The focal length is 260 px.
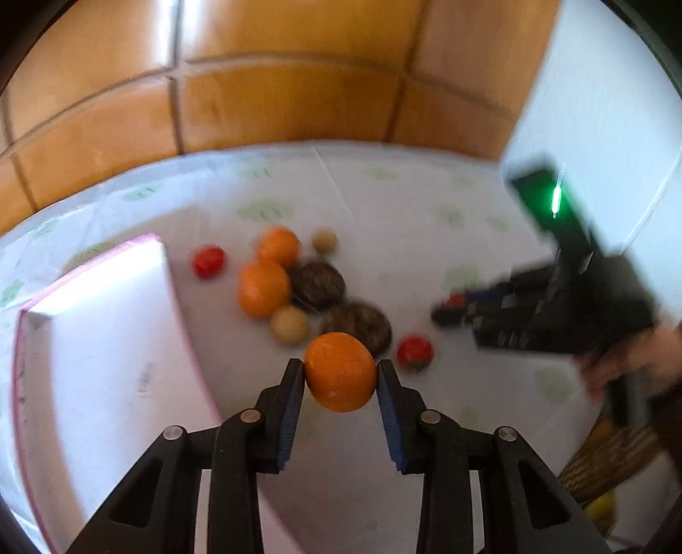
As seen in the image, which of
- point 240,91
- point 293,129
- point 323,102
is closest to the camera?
point 240,91

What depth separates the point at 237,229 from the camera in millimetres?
239

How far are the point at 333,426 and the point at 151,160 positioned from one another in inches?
18.37

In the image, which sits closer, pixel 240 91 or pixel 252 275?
pixel 252 275

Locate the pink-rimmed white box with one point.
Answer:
(106, 341)

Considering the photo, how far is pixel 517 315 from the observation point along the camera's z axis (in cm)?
13.5

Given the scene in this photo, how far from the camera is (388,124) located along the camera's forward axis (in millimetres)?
409

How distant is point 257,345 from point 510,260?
323 mm

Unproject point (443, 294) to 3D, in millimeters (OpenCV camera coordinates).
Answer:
(99, -3, 235)

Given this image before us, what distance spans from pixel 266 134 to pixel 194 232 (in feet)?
0.816

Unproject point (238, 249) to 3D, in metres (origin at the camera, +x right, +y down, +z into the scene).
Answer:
(-0.091, -0.043, 0.224)

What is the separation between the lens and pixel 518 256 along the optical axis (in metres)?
0.307

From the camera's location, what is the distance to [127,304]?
0.163 metres

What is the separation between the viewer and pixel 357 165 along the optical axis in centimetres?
35.7

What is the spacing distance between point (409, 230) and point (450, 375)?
16.8 centimetres

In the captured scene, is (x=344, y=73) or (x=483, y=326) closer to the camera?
(x=483, y=326)

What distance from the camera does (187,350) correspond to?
15.5 centimetres

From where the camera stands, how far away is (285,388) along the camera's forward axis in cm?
9.2
